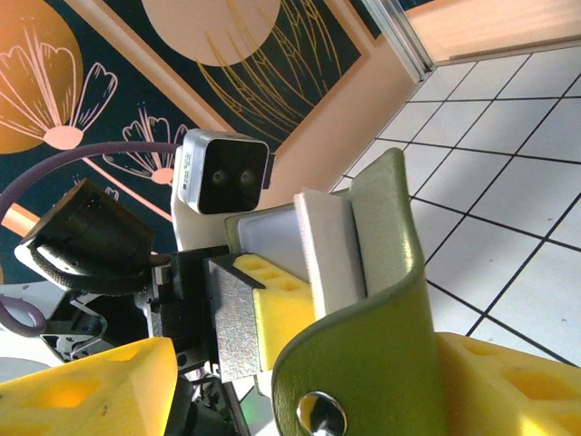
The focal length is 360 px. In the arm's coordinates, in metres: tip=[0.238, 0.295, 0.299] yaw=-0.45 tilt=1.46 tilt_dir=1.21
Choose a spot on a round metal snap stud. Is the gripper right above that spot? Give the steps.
Round metal snap stud: pixel (320, 415)
Going straight down, the gripper lands: below the image
Gap right in the image ≈ 0.009 m
Gap up in the image ≈ -0.021 m, after correcting for the viewing angle (in raw pixels, the point is above the landing spot)
Image right, in the arm's axes = (cos(yaw), sin(yaw)) = (cos(-0.45), sin(-0.45)) = (0.900, -0.435)
Image up, in the arm's axes = (-sin(yaw), cos(yaw)) = (0.435, 0.900)
Move = gap right × image right + gap up × image up = 0.009 × (0.900, -0.435) + (-0.021) × (0.435, 0.900) = (-0.001, -0.023) m
Goal = tip + move = (0.238, 0.295) + (-0.001, -0.023) = (0.237, 0.272) m
Distance to move = √((-0.001)² + (-0.023)²) = 0.023 m
Lined up (within 0.02 m)? 0.023 ≥ 0.02, so no
